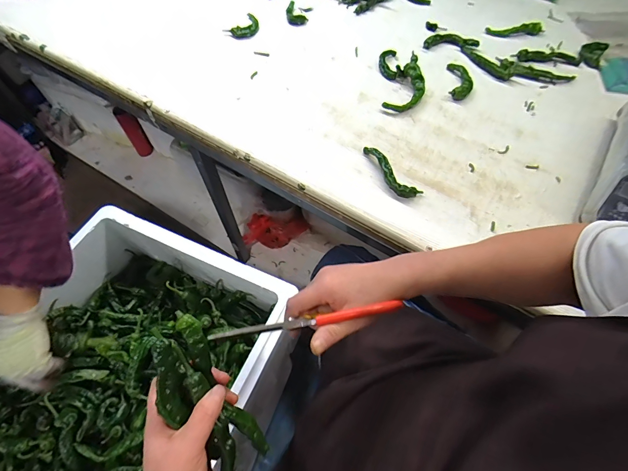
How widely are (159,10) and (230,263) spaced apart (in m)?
0.855

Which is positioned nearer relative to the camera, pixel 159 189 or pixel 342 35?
pixel 342 35

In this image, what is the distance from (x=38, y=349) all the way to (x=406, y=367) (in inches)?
21.22

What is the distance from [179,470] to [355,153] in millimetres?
551

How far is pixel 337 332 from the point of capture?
0.333 meters

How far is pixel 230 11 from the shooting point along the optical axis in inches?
36.19

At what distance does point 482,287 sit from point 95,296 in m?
0.713

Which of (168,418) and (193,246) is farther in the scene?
(193,246)

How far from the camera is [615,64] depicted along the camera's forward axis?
2.695 feet

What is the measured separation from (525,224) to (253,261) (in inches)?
34.24

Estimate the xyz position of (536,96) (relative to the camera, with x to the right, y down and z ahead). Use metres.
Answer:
(0.497, -0.309, 0.752)

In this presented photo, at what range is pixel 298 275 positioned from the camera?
3.920 ft

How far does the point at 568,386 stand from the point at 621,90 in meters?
0.904

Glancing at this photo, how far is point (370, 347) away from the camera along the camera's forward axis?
1.753ft

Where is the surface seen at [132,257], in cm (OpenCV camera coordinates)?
(-41.6, 5.1, 77.4)

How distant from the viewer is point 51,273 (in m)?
0.484

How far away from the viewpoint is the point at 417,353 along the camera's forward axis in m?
0.499

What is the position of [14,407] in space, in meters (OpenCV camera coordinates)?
(-0.515, 0.297, 0.579)

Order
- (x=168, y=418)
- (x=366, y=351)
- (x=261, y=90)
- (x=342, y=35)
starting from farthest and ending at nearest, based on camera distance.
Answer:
1. (x=342, y=35)
2. (x=261, y=90)
3. (x=366, y=351)
4. (x=168, y=418)

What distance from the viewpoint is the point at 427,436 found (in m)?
0.291

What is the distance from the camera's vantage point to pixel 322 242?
4.010 feet

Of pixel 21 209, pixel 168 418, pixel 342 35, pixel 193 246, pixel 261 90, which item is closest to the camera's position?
pixel 168 418

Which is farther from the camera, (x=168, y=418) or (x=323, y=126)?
(x=323, y=126)
